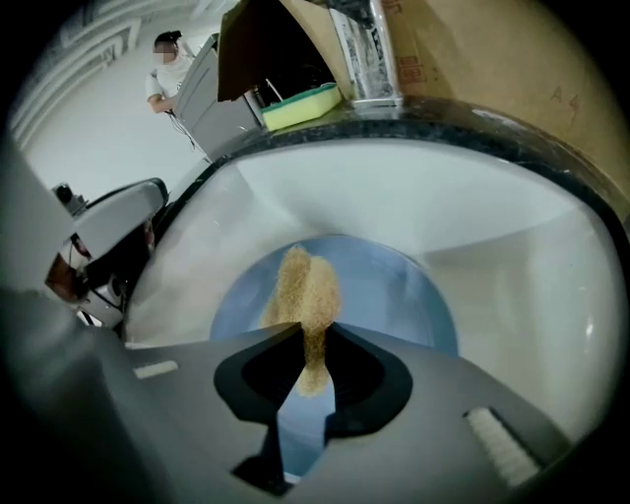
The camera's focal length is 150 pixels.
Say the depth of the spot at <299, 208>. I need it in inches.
about 8.2 inches
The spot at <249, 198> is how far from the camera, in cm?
about 23.2 centimetres
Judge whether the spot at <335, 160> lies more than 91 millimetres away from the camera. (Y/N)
Y
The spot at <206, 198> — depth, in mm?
about 191 millimetres
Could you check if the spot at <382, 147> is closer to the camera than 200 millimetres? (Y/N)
Y
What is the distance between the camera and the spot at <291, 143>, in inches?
about 4.8 inches
